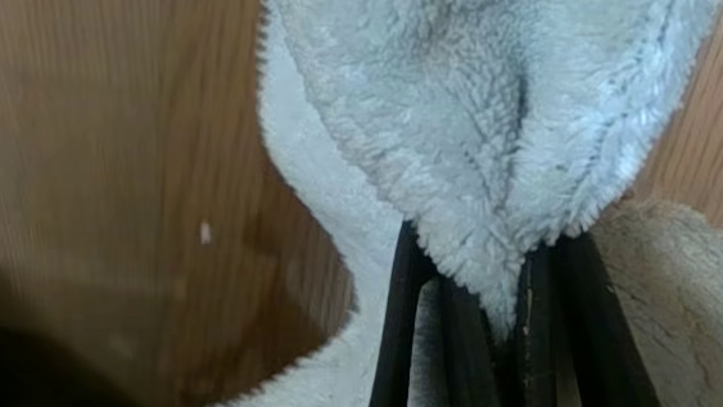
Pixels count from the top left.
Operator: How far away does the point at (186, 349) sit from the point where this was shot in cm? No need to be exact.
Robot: Approximately 55 cm
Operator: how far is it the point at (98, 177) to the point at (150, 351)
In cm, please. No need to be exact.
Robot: Approximately 13 cm
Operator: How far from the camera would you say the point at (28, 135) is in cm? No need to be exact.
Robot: Approximately 50 cm
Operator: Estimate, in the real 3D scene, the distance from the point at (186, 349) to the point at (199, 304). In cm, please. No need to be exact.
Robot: Approximately 4 cm
